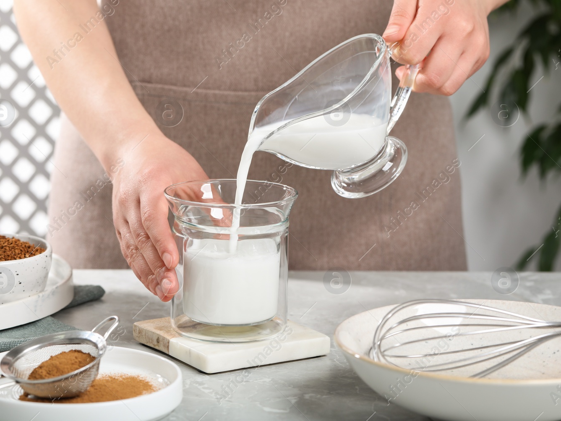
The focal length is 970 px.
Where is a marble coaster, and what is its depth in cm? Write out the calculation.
Location: (232, 352)
Opposite edges: (135, 338), (329, 350)
Apparent size = √((329 - 135)² + (350 - 338)²) = 194 px
Real size ≈ 12.4 cm
Depth = focal length × real size / apparent size = 970 × 12.4 / 194 = 62.0 cm
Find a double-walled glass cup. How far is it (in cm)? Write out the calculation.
Location: (230, 260)
Opposite edges: (230, 179), (230, 342)
Apparent size = 342 - 179 = 163 px
Real size ≈ 10.4 cm
Depth = focal length × real size / apparent size = 970 × 10.4 / 163 = 61.9 cm
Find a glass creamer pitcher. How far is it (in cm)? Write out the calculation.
Location: (340, 117)
Opposite edges: (278, 155), (416, 67)
Apparent size = √((416 - 278)² + (155 - 67)²) = 164 px
Real size ≈ 10.6 cm
Depth = focal length × real size / apparent size = 970 × 10.6 / 164 = 62.7 cm
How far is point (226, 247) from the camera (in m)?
0.616
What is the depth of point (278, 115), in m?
0.615
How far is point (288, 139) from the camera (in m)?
0.612
